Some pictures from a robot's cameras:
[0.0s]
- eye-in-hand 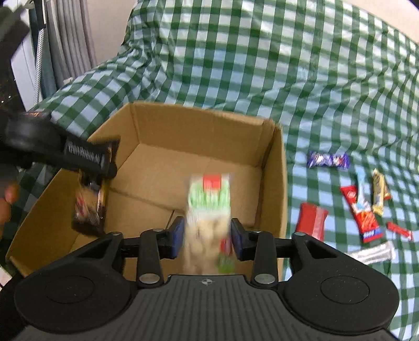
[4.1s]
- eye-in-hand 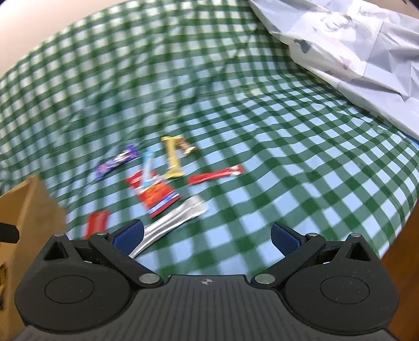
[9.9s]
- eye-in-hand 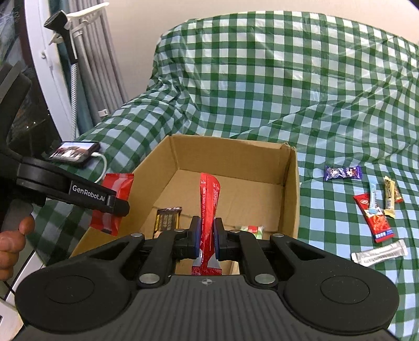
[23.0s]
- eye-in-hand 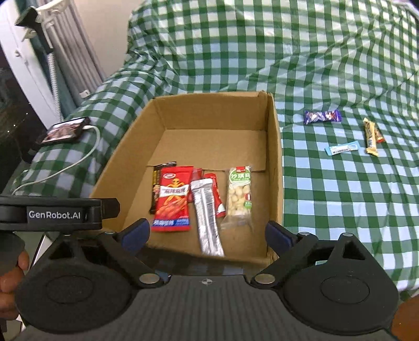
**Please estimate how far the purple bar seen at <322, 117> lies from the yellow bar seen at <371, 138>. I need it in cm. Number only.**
14.7

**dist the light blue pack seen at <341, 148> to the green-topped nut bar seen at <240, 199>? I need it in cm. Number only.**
29.4

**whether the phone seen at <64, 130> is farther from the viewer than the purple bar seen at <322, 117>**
No

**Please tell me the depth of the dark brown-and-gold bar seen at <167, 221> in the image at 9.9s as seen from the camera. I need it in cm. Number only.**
34.5

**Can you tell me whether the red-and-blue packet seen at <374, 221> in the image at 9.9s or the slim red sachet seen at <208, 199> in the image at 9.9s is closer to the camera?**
slim red sachet

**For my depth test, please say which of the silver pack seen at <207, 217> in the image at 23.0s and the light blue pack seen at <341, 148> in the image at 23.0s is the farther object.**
light blue pack

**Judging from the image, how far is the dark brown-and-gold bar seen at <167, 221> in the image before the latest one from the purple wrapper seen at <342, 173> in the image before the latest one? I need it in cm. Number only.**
42.2

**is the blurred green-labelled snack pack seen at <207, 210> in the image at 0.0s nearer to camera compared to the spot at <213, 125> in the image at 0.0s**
Yes

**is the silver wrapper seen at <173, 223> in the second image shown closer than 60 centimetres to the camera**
Yes

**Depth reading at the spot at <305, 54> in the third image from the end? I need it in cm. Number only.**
51.1

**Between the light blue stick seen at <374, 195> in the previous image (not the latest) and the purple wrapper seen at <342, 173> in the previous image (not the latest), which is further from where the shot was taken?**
purple wrapper

